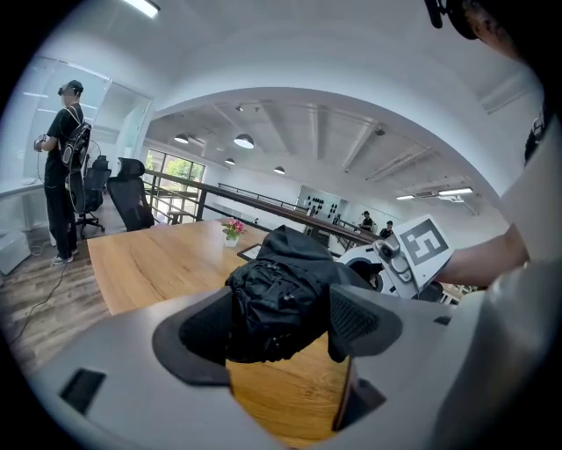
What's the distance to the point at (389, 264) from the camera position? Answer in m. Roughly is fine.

0.16 m

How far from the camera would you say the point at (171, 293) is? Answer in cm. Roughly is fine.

27 cm

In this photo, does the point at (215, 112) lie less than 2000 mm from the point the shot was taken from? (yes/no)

No

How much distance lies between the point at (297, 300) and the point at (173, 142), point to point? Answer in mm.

6455 mm

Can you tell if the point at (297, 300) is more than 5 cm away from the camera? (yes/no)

Yes

